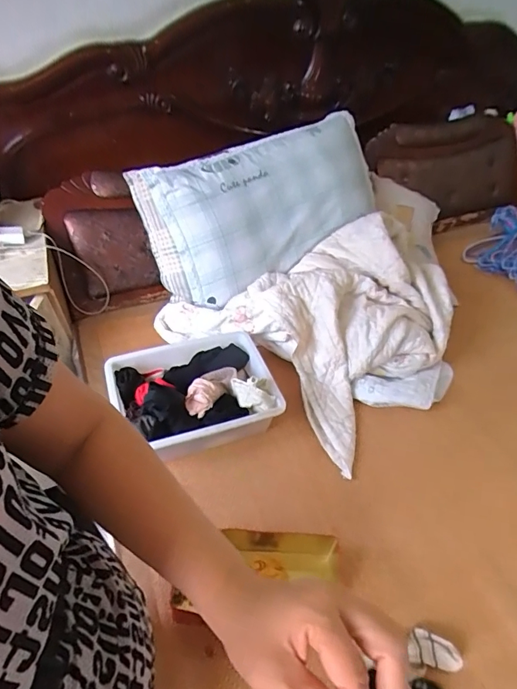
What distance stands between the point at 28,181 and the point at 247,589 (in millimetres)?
1313

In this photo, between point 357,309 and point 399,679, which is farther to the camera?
point 357,309

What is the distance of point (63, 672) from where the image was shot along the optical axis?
0.952ft

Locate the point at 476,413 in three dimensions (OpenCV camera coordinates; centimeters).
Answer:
(54.0, 17.0, 107.1)

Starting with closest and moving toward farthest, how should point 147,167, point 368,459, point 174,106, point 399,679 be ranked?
point 399,679 < point 368,459 < point 147,167 < point 174,106

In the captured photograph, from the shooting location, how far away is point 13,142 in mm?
1224

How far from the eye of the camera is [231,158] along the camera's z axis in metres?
1.21

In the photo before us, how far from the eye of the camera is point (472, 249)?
1.49m

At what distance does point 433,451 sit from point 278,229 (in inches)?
27.94

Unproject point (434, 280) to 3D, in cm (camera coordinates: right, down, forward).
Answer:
(46.5, -16.9, 114.8)

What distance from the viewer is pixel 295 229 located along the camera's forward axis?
1.25 meters

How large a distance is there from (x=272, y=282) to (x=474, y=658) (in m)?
0.90

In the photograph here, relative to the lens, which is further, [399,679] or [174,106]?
[174,106]

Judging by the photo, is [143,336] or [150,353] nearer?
[150,353]

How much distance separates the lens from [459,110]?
1.58 metres

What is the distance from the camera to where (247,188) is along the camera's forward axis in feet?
3.86

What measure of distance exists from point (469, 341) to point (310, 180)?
2.123 feet

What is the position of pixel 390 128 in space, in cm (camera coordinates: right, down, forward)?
(48.0, -78.8, 157.9)

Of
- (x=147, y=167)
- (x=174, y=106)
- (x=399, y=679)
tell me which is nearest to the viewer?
(x=399, y=679)

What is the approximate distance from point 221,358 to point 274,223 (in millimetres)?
416

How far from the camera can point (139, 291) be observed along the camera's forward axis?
1304 millimetres

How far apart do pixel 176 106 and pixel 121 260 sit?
0.48 metres

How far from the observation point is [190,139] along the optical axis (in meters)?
1.28
